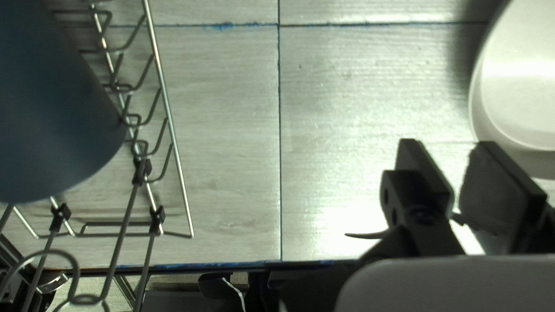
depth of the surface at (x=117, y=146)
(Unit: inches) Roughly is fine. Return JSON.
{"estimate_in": 10}
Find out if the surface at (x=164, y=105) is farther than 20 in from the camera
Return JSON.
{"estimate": false}
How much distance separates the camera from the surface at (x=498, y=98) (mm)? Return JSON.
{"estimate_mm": 320}
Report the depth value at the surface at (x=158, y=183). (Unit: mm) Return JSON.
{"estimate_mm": 379}
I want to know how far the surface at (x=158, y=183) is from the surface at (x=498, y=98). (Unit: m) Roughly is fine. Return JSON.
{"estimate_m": 0.30}
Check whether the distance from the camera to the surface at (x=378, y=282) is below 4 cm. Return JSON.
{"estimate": false}
